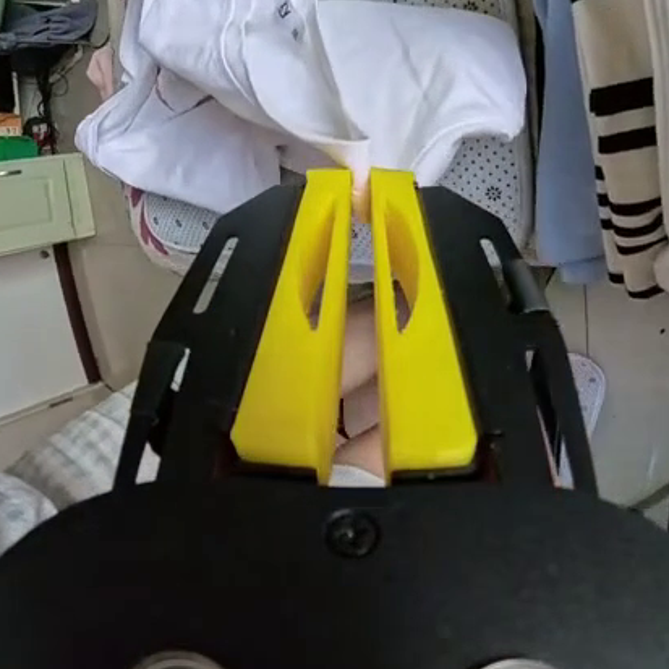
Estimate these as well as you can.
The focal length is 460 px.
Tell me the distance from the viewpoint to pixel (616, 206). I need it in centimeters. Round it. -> Around 26 centimeters
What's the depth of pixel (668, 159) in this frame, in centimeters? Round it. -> Around 20 centimeters
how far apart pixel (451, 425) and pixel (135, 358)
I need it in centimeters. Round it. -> Around 254 centimeters
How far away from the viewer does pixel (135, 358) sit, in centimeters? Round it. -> Around 237 centimeters
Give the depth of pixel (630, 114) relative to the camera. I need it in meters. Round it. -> Around 0.21 meters
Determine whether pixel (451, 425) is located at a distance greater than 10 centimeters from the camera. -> No
